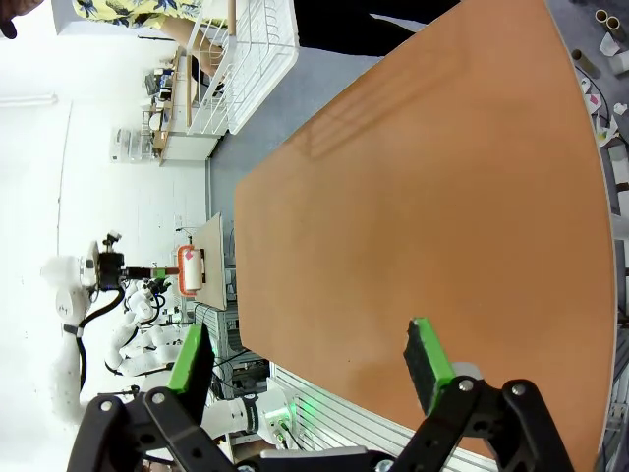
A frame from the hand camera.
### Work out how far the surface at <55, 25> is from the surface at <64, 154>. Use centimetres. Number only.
147.3

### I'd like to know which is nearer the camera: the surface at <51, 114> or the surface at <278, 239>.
surface at <278, 239>

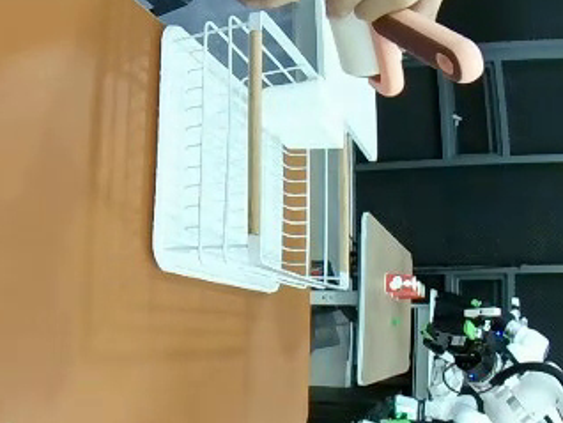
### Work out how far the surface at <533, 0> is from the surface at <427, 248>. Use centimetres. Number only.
237.1

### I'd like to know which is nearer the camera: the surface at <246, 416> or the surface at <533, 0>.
surface at <246, 416>

